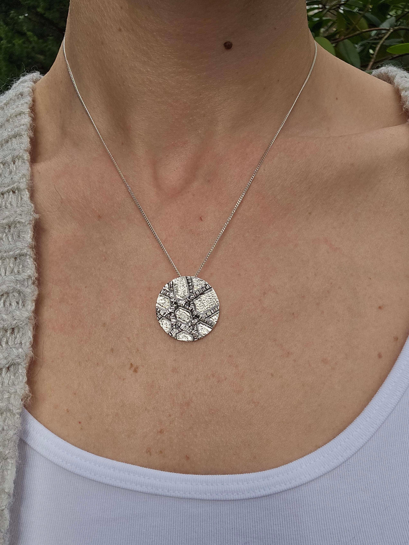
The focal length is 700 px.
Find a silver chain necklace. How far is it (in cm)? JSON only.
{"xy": [185, 293], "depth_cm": 33.3}
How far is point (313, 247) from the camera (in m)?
0.333
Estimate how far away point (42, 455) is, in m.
0.302
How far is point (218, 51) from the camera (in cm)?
33.0
